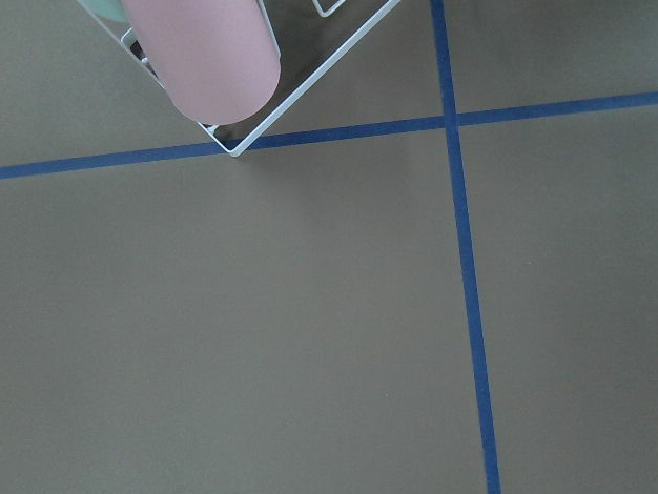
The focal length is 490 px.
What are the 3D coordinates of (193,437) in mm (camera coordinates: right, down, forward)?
(-104, 147, 375)

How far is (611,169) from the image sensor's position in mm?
370

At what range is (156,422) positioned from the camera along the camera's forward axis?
37.7cm

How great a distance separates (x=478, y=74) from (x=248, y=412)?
0.316 m

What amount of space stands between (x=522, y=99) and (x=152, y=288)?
12.68 inches

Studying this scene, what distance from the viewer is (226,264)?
38.1 cm

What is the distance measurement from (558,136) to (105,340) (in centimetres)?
38.4

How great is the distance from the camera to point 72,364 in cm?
38.3

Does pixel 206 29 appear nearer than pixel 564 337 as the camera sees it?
Yes

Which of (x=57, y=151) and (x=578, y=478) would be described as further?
(x=57, y=151)

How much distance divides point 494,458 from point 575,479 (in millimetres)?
61

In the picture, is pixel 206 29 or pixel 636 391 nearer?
pixel 206 29

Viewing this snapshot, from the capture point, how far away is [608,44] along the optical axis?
376 millimetres

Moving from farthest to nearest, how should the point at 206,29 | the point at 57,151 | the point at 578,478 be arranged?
the point at 57,151, the point at 578,478, the point at 206,29

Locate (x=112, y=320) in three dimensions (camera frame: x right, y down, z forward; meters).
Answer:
(-0.170, 0.058, 0.384)

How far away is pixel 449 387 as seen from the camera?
1.205 feet

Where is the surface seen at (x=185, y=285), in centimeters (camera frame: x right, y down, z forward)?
(-11.2, 3.0, 38.2)

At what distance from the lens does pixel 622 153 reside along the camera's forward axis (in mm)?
370

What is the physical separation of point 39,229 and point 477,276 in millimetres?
347

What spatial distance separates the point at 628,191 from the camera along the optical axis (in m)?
0.368

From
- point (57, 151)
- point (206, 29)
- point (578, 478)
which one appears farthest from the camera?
point (57, 151)

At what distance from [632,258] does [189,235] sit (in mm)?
337

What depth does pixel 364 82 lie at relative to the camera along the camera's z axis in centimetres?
38.4
